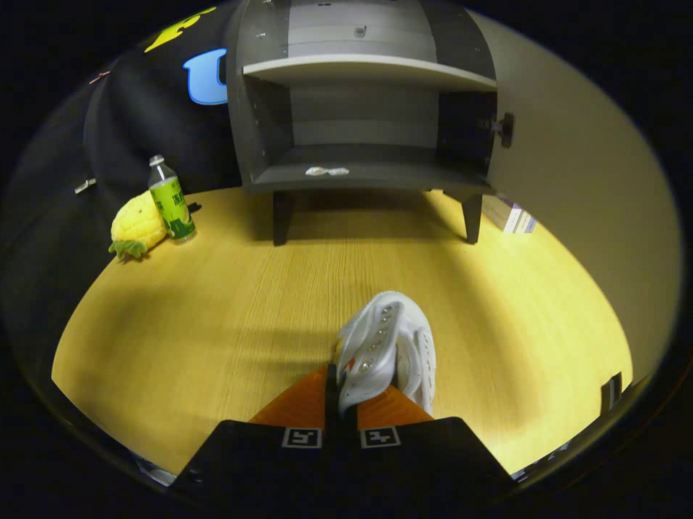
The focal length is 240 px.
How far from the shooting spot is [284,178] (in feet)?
0.909

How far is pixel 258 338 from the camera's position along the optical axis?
23.2 cm

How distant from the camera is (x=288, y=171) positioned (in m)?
0.305

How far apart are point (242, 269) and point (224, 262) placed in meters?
0.041

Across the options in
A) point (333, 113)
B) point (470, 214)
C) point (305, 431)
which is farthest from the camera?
point (333, 113)

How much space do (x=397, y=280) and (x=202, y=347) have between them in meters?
0.259

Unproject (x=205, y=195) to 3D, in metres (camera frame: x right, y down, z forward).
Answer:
(-0.379, -0.203, 0.538)

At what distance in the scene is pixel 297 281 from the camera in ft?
0.977

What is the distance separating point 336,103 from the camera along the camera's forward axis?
439mm

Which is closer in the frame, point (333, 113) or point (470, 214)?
point (470, 214)

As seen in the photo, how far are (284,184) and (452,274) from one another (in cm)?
26.2

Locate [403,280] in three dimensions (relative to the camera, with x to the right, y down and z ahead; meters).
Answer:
(0.075, 0.030, 0.301)

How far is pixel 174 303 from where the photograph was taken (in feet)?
0.853

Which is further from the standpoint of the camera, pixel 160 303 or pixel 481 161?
pixel 481 161

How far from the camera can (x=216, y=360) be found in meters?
0.205

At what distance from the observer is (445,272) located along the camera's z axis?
0.312 m

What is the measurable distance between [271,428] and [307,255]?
0.287m
